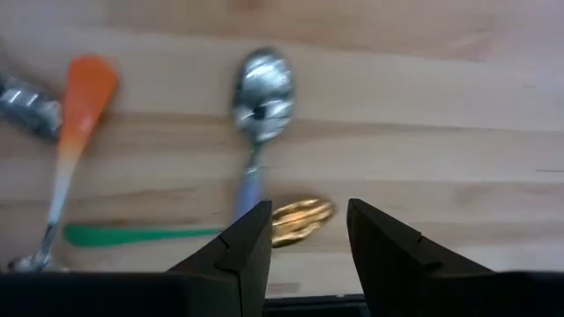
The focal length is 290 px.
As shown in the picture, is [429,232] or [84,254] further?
[429,232]

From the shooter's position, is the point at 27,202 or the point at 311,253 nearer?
the point at 27,202

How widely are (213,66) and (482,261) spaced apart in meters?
0.313

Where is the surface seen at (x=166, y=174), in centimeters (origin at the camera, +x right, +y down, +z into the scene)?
(-7.9, 0.9, 19.0)

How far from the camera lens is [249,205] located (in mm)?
208

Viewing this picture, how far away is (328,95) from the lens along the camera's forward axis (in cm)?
17.5

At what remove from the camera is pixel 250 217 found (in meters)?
0.088

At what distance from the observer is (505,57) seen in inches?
6.94

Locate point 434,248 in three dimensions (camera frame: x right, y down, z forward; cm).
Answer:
(3.5, 2.1, 6.7)

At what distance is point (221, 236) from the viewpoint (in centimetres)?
7.5

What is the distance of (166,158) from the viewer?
0.184 meters

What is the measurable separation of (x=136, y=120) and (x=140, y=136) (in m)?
0.011

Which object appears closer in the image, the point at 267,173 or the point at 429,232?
the point at 267,173

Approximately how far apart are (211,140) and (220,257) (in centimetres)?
12.7

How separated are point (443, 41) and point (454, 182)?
114 mm

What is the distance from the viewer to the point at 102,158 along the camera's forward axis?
0.178 metres

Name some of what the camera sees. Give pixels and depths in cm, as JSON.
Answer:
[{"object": "orange-handled spoon", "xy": [77, 123], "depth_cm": 15.5}, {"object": "green-handled spoon", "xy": [132, 234], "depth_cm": 21.3}, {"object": "pale blue handle", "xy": [248, 192], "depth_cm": 20.5}]

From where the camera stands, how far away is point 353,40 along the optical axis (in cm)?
16.0
